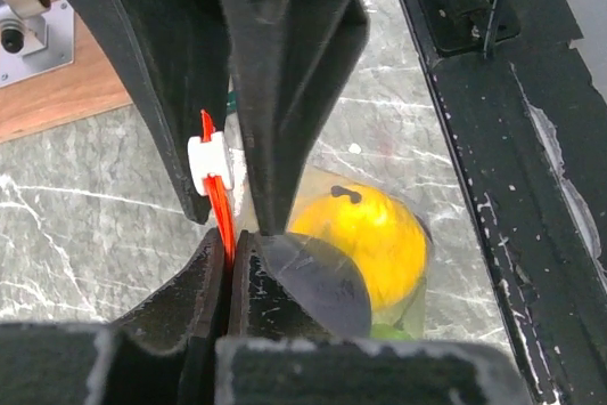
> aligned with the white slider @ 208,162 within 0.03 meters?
Yes
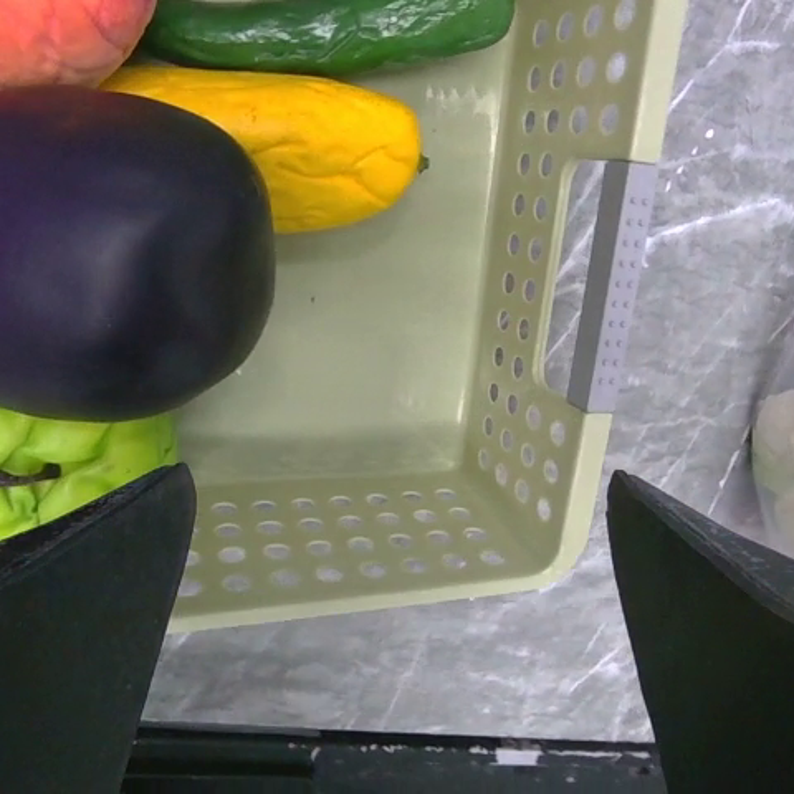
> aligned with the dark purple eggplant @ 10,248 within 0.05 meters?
No
